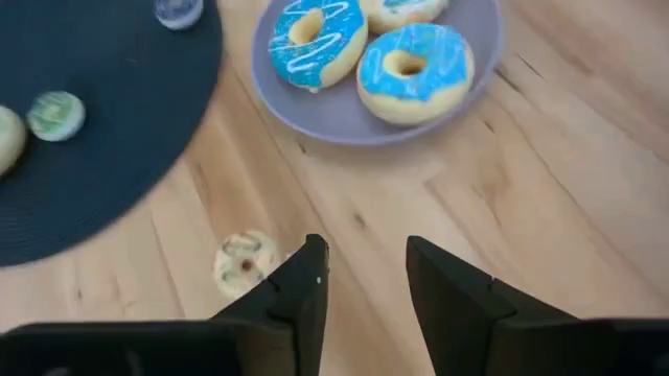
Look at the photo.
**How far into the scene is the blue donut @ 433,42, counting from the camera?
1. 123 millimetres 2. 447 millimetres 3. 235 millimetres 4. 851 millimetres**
3

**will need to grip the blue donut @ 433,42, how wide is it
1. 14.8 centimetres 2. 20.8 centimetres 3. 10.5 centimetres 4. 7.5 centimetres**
4

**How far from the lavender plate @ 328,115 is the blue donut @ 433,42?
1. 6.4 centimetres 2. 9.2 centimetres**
2

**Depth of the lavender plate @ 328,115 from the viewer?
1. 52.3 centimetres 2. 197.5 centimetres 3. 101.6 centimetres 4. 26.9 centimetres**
4

